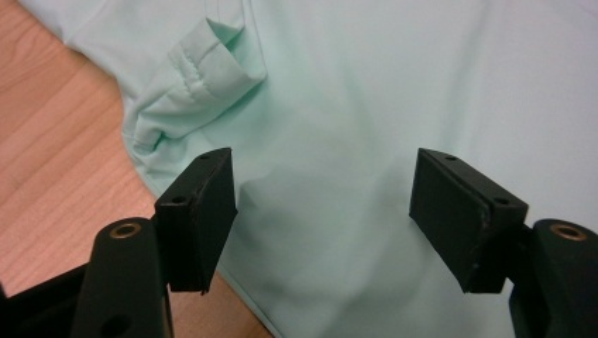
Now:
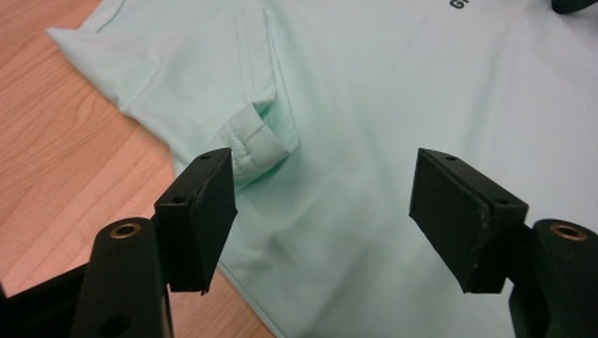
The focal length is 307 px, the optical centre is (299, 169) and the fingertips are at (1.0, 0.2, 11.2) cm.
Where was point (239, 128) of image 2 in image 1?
[190, 48]
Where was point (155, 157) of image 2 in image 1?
[105, 95]
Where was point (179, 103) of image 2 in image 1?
[133, 35]
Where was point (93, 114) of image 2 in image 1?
[34, 50]
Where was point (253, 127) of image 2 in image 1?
[206, 45]
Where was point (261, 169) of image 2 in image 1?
[223, 101]
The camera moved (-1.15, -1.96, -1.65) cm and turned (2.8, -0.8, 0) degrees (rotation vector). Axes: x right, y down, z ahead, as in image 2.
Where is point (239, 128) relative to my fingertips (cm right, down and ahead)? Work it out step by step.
In image 1: (190, 48)
Lens distortion: small
Corrected for the turn = (190, 48) rotated by (-2.8, 0.8, 0) degrees = (197, 66)
Disparity in y = 66 - 128 = -62 px
Pixels from centre = 66 - 169 = -103 px
Depth = (focal length * move down - pixels from centre * move ahead) / disparity = (307 * (-1.96) - (-103) * (-1.65)) / (-62) = (-601.72 - 169.95) / (-62) = -771.67 / (-62) = 12.4 cm
Right of the camera = (x - centre x) * depth / focal length = (239 - 299) * 12.4 / 307 = -2.4 cm
Down from the camera = (y - centre y) * depth / focal length = (128 - 169) * 12.4 / 307 = -1.7 cm
Offset = (right, down, depth) - fingertips = (-2.4, -1.7, 12.4) - (1.0, 0.2, 11.2) = (-3.4, -1.9, 1.2) cm
Between the fingers? no
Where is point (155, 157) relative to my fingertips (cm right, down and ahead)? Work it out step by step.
In image 1: (105, 95)
Lens distortion: small
Corrected for the turn = (105, 95) rotated by (-2.8, 0.8, 0) degrees = (113, 111)
Disparity in y = 111 - 157 = -46 px
Pixels from centre = 111 - 169 = -58 px
Depth = (focal length * move down - pixels from centre * move ahead) / disparity = (307 * (-1.96) - (-58) * (-1.65)) / (-46) = (-601.72 - 95.7) / (-46) = -697.42 / (-46) = 15.2 cm
Right of the camera = (x - centre x) * depth / focal length = (155 - 299) * 15.2 / 307 = -7.1 cm
Down from the camera = (y - centre y) * depth / focal length = (157 - 169) * 15.2 / 307 = -0.6 cm
Offset = (right, down, depth) - fingertips = (-7.1, -0.6, 15.2) - (1.0, 0.2, 11.2) = (-8.1, -0.8, 4.0) cm
Between the fingers? no
